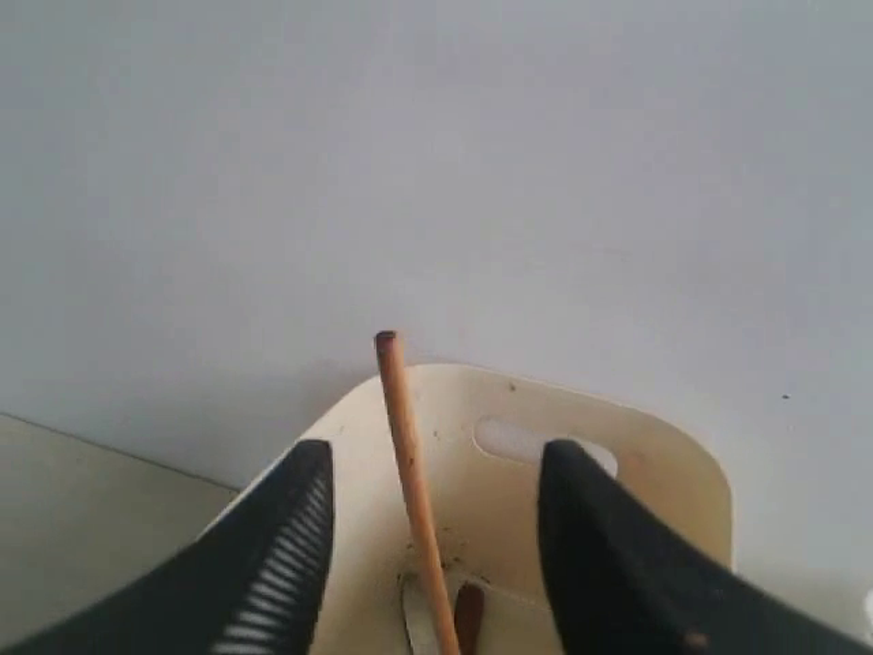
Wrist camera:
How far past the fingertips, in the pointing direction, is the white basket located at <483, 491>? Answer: Roughly 0.216 metres ahead of the tips.
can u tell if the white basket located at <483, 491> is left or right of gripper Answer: Going by the photo, right.
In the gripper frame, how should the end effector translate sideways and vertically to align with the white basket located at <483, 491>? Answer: Move 0.029 metres right and 0.159 metres down.
